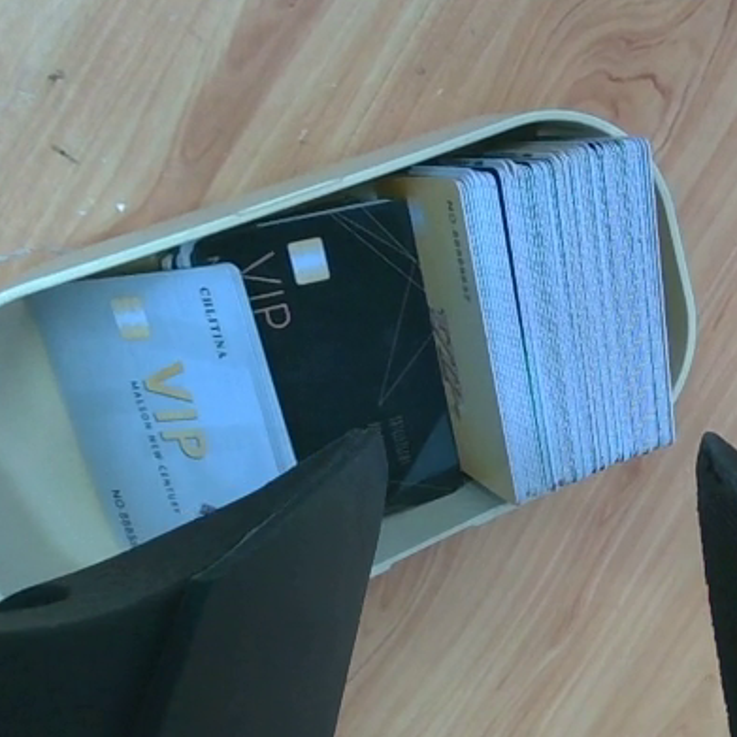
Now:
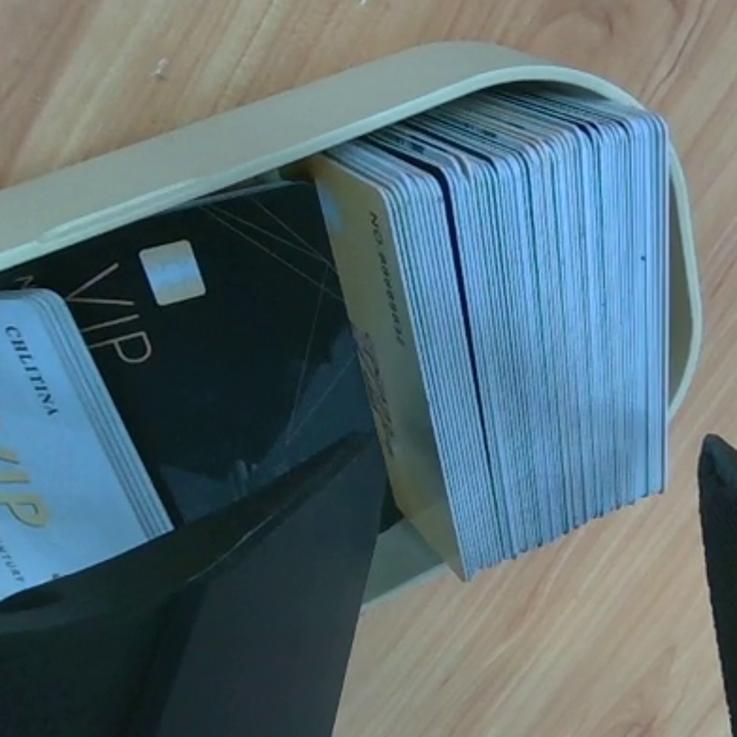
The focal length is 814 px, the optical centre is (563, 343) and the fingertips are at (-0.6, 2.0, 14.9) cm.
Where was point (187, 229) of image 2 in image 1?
[320, 229]
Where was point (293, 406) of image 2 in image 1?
[387, 370]
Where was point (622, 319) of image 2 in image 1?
[626, 284]
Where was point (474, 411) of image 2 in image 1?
[520, 352]
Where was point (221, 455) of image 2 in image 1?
[335, 405]
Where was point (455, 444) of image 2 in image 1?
[508, 382]
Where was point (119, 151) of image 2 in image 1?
[273, 185]
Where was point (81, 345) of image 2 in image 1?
[248, 307]
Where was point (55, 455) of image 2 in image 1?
[220, 394]
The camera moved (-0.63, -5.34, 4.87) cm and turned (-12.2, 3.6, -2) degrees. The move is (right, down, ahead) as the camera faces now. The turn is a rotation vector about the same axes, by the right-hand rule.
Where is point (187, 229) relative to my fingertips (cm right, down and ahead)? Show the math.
Same point in image 1: (320, 229)
Lens distortion: small
With the camera's turn undone = (320, 229) rotated by (12.2, -3.6, 2) degrees = (255, 29)
Shift in y = 29 - 229 = -200 px
Pixels from centre = 29 - 343 = -314 px
Depth = (focal length · move down - pixels from centre · move ahead) / shift = (814 · (-5.34) - (-314) · 4.87) / (-200) = (-4346.76 - (-1529.18)) / (-200) = -2817.58 / (-200) = 14.1 cm
Right of the camera = (x - centre x) · depth / focal length = (187 - 563) · 14.1 / 814 = -6.5 cm
Down from the camera = (y - centre y) · depth / focal length = (229 - 343) · 14.1 / 814 = -2.0 cm
Offset = (right, down, depth) - fingertips = (-6.5, -2.0, 14.1) - (-0.6, 2.0, 14.9) = (-5.9, -4.0, -0.8) cm
Between the fingers? no
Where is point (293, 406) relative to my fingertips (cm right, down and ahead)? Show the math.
Same point in image 1: (387, 370)
Lens distortion: small
With the camera's turn undone = (387, 370) rotated by (12.2, -3.6, 2) degrees = (331, 187)
Shift in y = 187 - 406 = -219 px
Pixels from centre = 187 - 343 = -156 px
Depth = (focal length · move down - pixels from centre · move ahead) / shift = (814 · (-5.34) - (-156) · 4.87) / (-219) = (-4346.76 - (-759.72)) / (-219) = -3587.04 / (-219) = 16.4 cm
Right of the camera = (x - centre x) · depth / focal length = (293 - 563) · 16.4 / 814 = -5.4 cm
Down from the camera = (y - centre y) · depth / focal length = (406 - 343) · 16.4 / 814 = 1.3 cm
Offset = (right, down, depth) - fingertips = (-5.4, 1.3, 16.4) - (-0.6, 2.0, 14.9) = (-4.8, -0.7, 1.5) cm
Between the fingers? maybe
